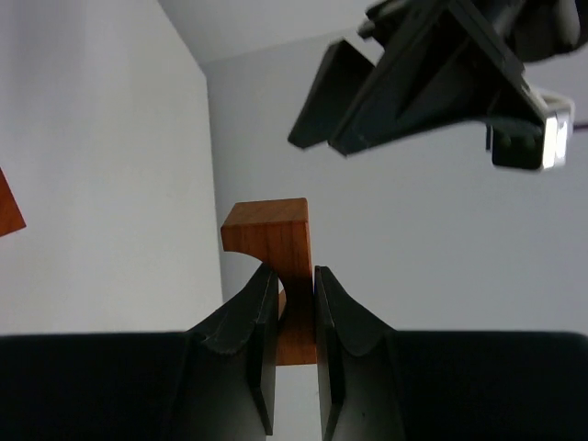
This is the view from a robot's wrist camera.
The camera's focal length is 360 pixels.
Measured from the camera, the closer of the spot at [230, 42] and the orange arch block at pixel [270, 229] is the orange arch block at pixel [270, 229].
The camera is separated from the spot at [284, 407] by 64.5 cm.
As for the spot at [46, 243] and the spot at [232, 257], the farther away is the spot at [232, 257].
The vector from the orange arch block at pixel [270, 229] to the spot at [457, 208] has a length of 64.7 cm.
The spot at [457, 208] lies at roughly 69.0 cm from the camera.
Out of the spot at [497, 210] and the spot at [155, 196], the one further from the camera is the spot at [497, 210].
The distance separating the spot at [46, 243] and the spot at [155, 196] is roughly 19.1 cm.
